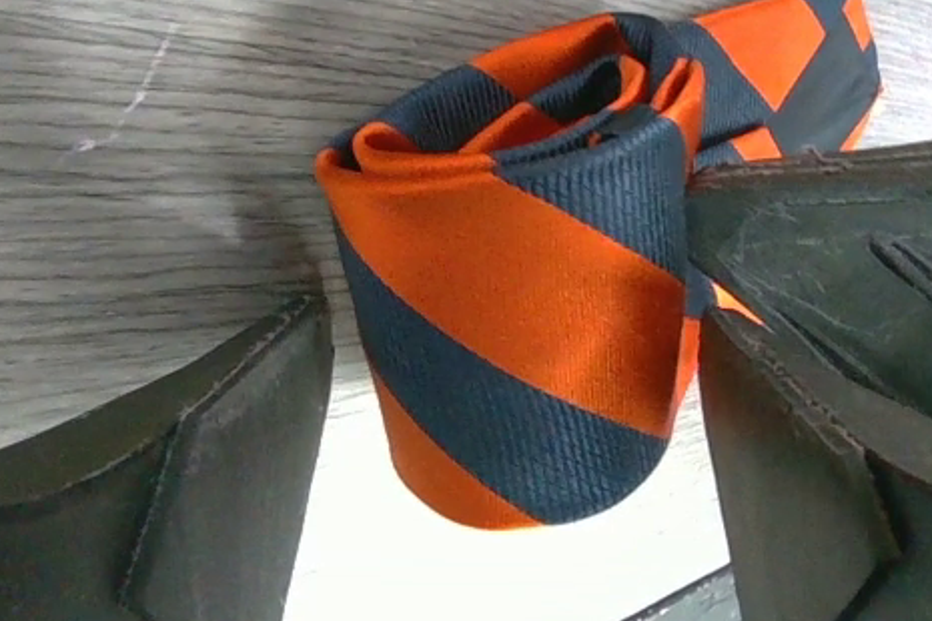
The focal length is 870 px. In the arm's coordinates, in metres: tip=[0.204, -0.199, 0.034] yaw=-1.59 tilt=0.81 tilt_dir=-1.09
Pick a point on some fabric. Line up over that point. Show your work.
Fabric: at (504, 185)
Spot straight below the gripper: (510, 323)
Gap right in the picture ≈ -0.013 m
Gap up in the picture ≈ 0.036 m
Picture right, in the arm's axes = (cos(yaw), sin(yaw)) = (cos(-1.59), sin(-1.59)) = (-0.019, -1.000)
Picture up, in the arm's axes = (-sin(yaw), cos(yaw)) = (1.000, -0.019)
Move = gap right × picture right + gap up × picture up = -0.013 × (-0.019, -1.000) + 0.036 × (1.000, -0.019) = (0.036, 0.012) m
Target = tip + move = (0.204, -0.199) + (0.036, 0.012) = (0.240, -0.187) m
Length of the move = √(0.036² + 0.012²) = 0.038 m
Already lined up (within 0.02 m)? 0.038 ≥ 0.02, so no
